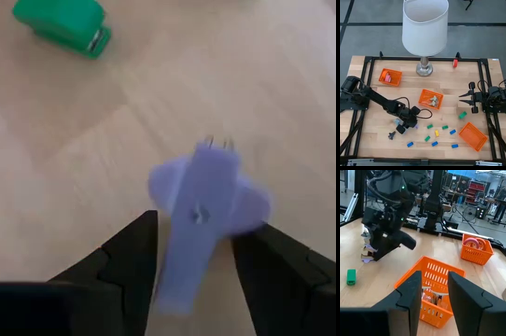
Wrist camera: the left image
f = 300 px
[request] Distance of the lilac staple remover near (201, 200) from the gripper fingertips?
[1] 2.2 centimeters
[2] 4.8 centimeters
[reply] 1
